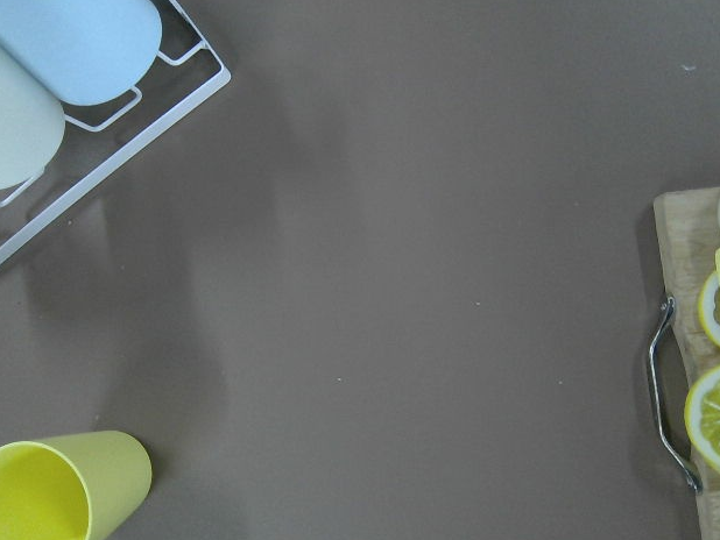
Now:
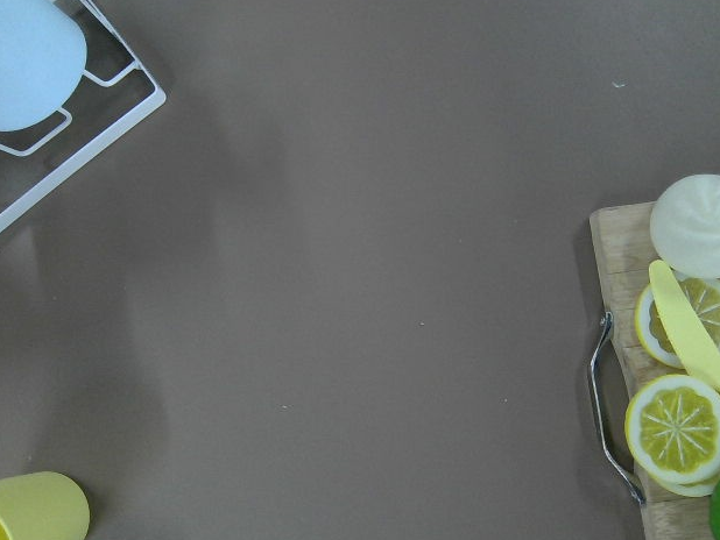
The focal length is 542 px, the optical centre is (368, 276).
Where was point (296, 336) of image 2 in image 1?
[352, 312]
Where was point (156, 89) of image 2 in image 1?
[222, 68]
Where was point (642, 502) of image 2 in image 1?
[698, 489]
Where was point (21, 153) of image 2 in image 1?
[94, 128]
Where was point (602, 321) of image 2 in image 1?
[663, 307]
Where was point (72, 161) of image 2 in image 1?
[142, 137]
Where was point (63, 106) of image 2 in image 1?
[136, 85]
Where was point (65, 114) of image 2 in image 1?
[136, 92]
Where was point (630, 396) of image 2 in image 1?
[691, 382]
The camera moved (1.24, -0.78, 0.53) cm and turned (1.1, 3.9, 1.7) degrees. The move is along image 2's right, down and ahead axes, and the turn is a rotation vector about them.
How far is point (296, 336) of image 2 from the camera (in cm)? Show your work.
Match in image 1: (352, 312)
Lens distortion: small
Without the rotation = (352, 312) rotated by (-1.1, -3.9, -1.7) degrees = (316, 324)
Shift in x = 316 - 296 = 20 px
Pixels from centre = 316 - 368 = -52 px
Depth = (focal length * move right - pixels from centre * move ahead) / shift = (542 * 1.24 - (-52) * 0.53) / 20 = (672.08 - (-27.56)) / 20 = 699.64 / 20 = 35.0 cm
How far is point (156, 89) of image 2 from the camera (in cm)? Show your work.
Match in image 1: (222, 68)
Lens distortion: small
Without the rotation = (222, 68) rotated by (-1.1, -3.9, -1.7) degrees = (177, 81)
Shift in x = 177 - 156 = 21 px
Pixels from centre = 177 - 368 = -191 px
Depth = (focal length * move right - pixels from centre * move ahead) / shift = (542 * 1.24 - (-191) * 0.53) / 21 = (672.08 - (-101.23)) / 21 = 773.31 / 21 = 36.8 cm
